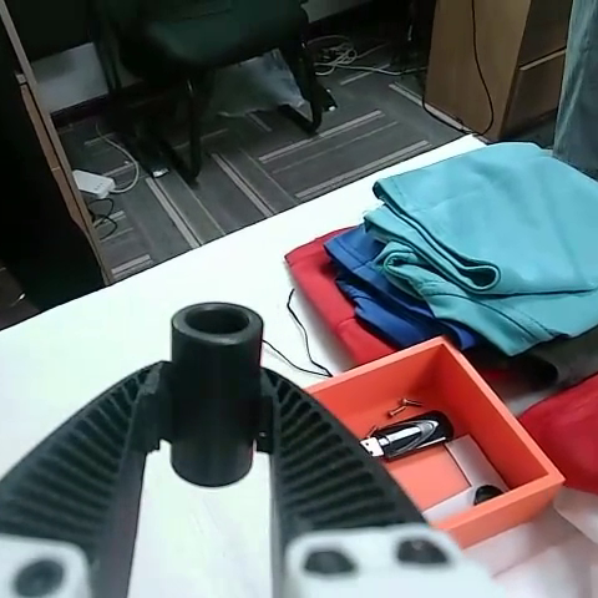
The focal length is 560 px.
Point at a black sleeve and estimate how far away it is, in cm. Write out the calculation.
Pixel: (216, 390)
Edge pixels: (215, 486), (217, 303)
Size in pixels = √((217 − 215)² + (486 − 303)²) = 183 px
Real size ≈ 4.4 cm
Depth = focal length × real size / size in pixels = 560 × 4.4 / 183 = 13.5 cm
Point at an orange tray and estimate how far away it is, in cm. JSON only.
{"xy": [427, 474], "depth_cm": 34.0}
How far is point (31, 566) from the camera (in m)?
0.072
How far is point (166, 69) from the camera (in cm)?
168.1
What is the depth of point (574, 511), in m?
0.295
